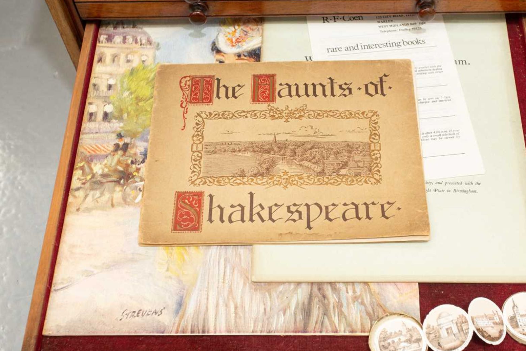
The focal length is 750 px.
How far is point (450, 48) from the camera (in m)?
0.758
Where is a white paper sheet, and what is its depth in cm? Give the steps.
Location: (455, 205)
Endpoints: (384, 278), (504, 20)
Size in pixels = sqrt((504 - 384)^2 + (278 - 20)^2) = 285 px
Physical size ≈ 26.2 cm
Depth = focal length * physical size / size in pixels = 750 * 26.2 / 285 = 68.9 cm
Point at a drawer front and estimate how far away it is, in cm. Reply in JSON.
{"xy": [300, 7], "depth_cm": 74.5}
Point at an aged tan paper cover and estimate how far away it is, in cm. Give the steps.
Location: (283, 154)
Endpoints: (148, 160), (420, 150)
Size in pixels = sqrt((420 - 148)^2 + (160 - 150)^2) = 272 px
Physical size ≈ 25.3 cm
Depth = focal length * physical size / size in pixels = 750 * 25.3 / 272 = 69.8 cm
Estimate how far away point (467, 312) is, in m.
0.654
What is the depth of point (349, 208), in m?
0.676
